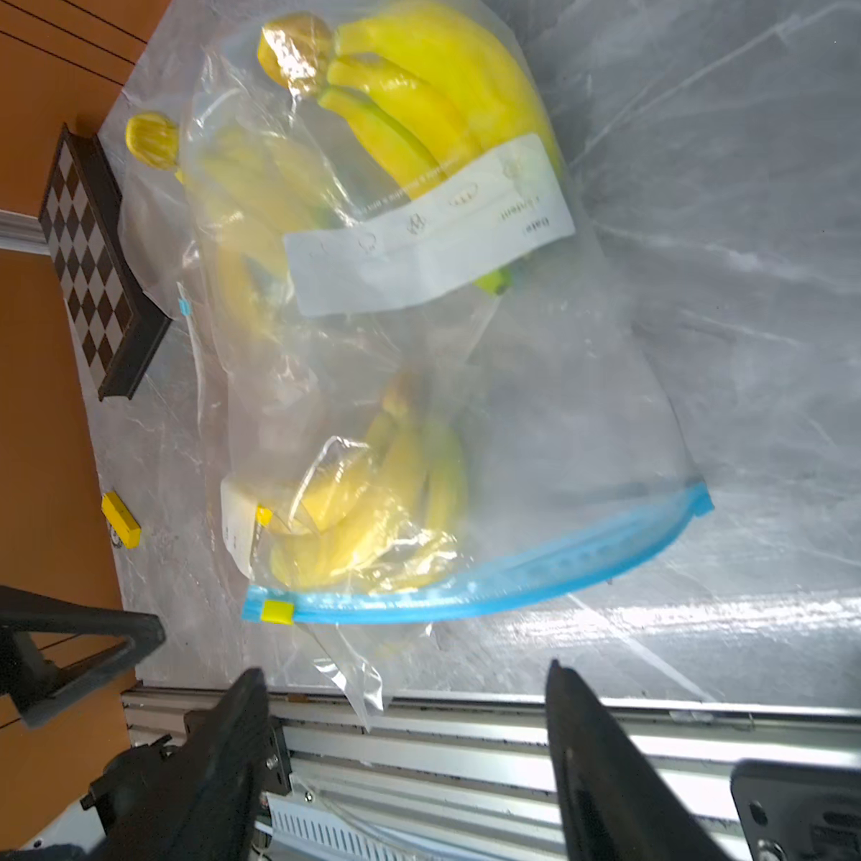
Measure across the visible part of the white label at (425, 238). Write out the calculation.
Actual span ≈ 13.6 cm
Opposite edges: (295, 293), (558, 183)
Apparent span = sqrt((558 - 295)^2 + (293 - 183)^2) = 285 px
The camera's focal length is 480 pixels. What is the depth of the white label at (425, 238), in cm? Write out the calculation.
Depth = focal length * actual span / apparent span = 480 * 13.6 / 285 = 22.9 cm
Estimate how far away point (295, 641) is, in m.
0.48
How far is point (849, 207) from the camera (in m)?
0.22
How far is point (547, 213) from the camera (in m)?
0.23
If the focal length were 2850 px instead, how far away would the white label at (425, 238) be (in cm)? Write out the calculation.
Depth = focal length * actual span / apparent span = 2850 * 13.6 / 285 = 136.0 cm
